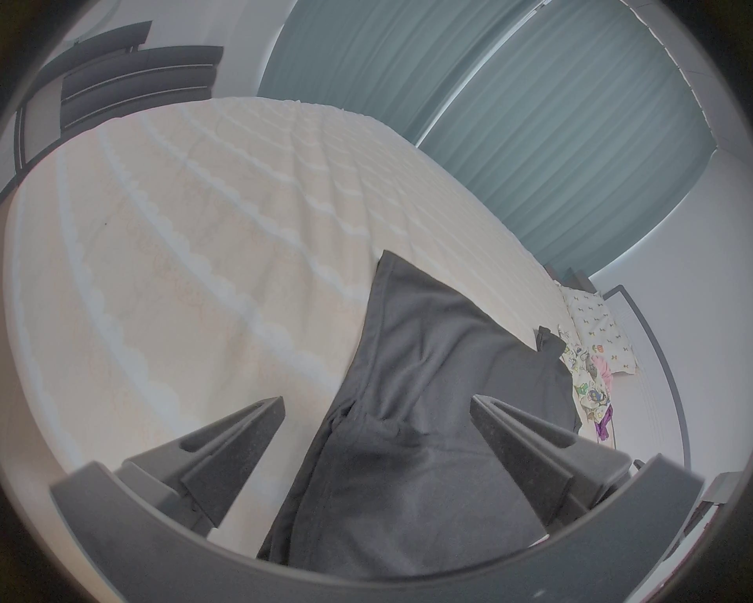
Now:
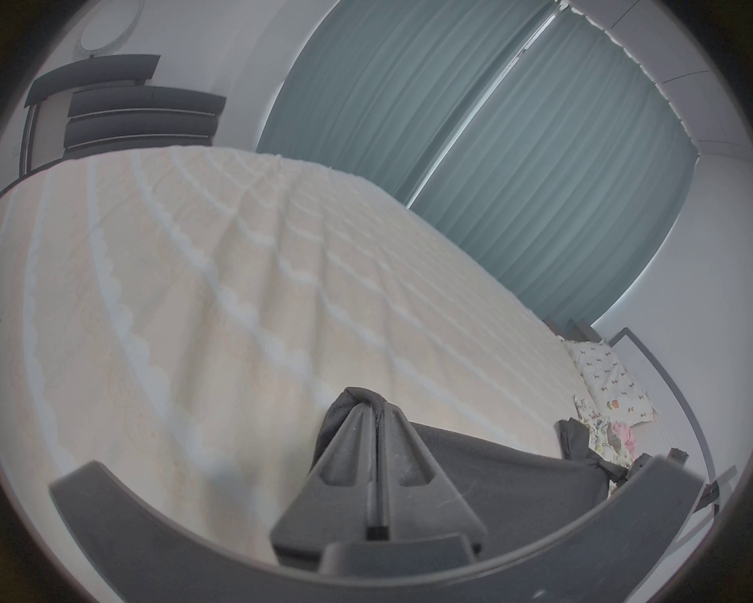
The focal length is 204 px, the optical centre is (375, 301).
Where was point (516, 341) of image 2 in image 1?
[507, 266]
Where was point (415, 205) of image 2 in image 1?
[423, 145]
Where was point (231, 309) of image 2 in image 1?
[316, 205]
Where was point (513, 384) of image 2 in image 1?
[499, 289]
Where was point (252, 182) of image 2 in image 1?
[289, 126]
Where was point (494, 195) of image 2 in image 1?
[502, 140]
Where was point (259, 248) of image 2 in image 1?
[318, 173]
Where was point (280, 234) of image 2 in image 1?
[328, 165]
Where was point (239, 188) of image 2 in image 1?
[282, 131]
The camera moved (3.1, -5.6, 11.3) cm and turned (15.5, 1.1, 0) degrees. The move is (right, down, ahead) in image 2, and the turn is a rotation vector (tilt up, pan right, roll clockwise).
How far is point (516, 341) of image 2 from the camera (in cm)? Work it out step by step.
Same point in image 1: (507, 266)
Lens distortion: too large to triangulate
Estimated depth ≈ 46.1 cm
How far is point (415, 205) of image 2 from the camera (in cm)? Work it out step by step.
Same point in image 1: (423, 145)
Lens distortion: too large to triangulate
Estimated depth ≈ 134.5 cm
